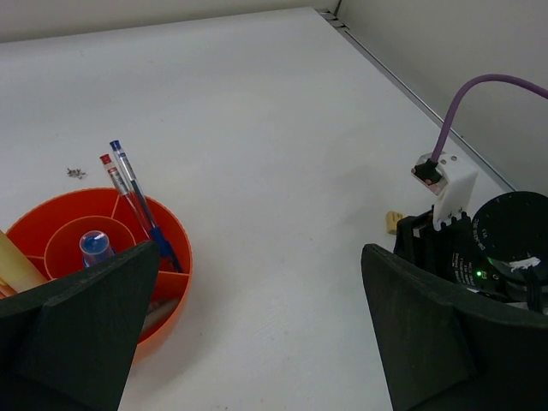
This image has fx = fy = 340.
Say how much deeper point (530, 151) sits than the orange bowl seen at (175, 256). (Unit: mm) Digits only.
349
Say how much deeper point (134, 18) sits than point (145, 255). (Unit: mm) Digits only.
426
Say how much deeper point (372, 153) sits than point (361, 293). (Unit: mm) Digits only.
144
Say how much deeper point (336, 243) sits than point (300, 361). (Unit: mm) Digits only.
91
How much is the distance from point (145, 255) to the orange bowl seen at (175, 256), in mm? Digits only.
181
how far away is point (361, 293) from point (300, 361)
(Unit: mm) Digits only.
118
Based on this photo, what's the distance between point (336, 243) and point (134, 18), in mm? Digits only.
501
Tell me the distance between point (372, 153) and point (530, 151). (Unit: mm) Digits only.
360
